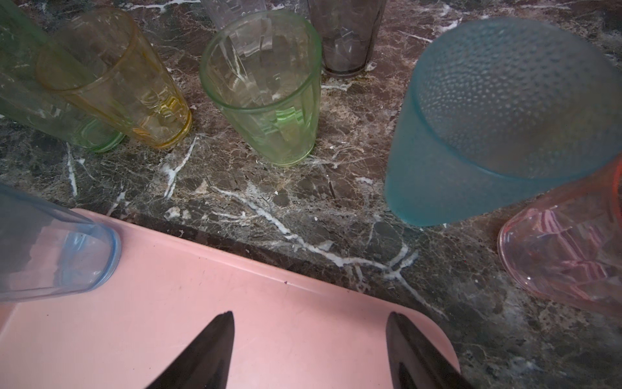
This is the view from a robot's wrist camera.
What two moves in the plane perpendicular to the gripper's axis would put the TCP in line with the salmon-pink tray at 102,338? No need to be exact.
Left: 18 cm, then down: 10 cm

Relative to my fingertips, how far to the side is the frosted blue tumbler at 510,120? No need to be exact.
Right: 12 cm

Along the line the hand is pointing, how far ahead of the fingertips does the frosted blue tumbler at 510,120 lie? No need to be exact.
7 cm

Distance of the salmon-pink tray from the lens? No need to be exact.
19 cm

